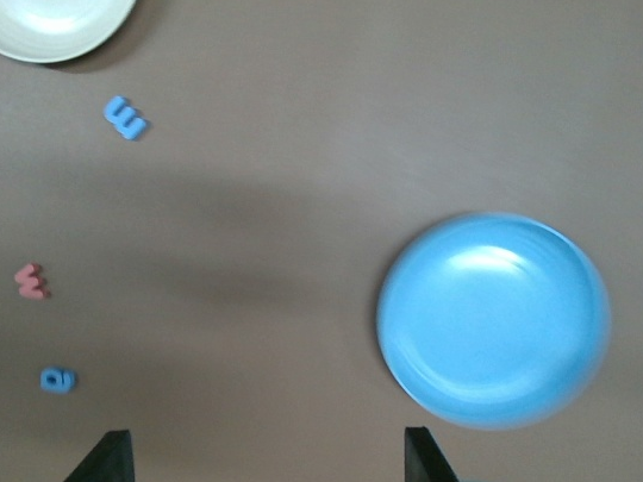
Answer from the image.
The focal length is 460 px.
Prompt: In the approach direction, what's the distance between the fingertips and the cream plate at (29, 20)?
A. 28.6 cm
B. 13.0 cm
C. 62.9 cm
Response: A. 28.6 cm

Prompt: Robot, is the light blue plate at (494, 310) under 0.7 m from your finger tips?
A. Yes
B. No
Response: A. Yes

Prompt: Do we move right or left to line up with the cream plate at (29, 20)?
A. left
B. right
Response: A. left

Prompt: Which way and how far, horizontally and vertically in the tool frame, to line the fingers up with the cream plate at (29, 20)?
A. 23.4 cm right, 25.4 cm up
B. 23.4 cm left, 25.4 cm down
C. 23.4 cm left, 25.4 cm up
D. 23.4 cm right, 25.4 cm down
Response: C. 23.4 cm left, 25.4 cm up

